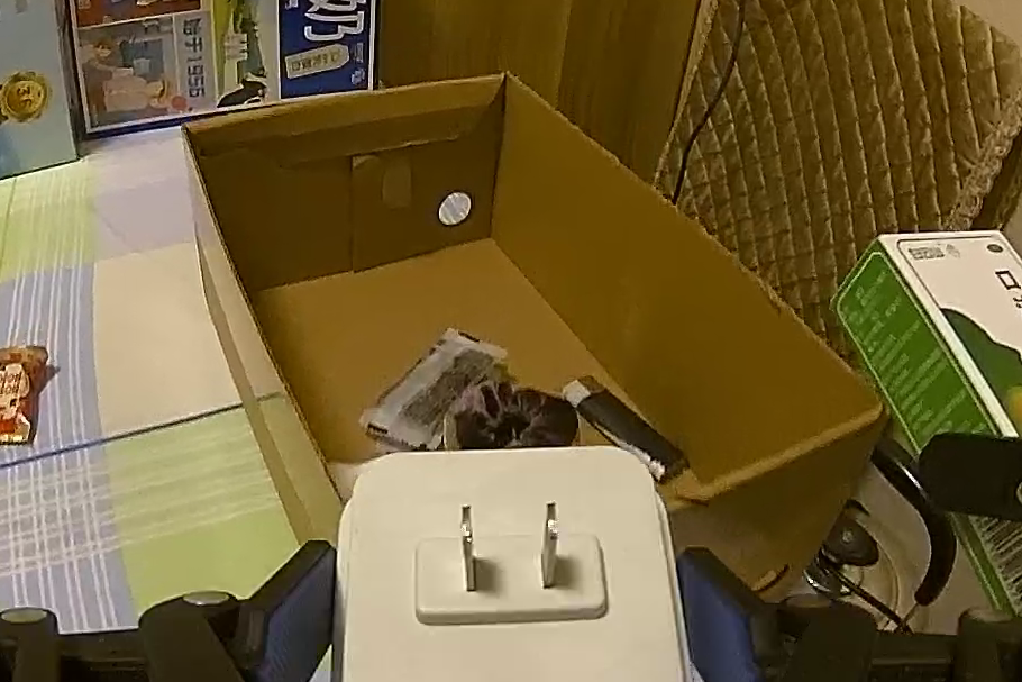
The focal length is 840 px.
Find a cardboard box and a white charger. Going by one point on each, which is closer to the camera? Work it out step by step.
Cardboard box: pixel (373, 221), depth ≈ 53.3 cm
White charger: pixel (510, 642), depth ≈ 11.9 cm
Depths: 11.9 < 53.3
Closer to the camera: white charger
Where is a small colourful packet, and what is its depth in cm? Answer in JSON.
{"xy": [5, 419], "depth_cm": 41.4}
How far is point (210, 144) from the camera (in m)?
0.441
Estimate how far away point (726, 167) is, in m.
0.927
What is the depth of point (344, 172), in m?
0.498
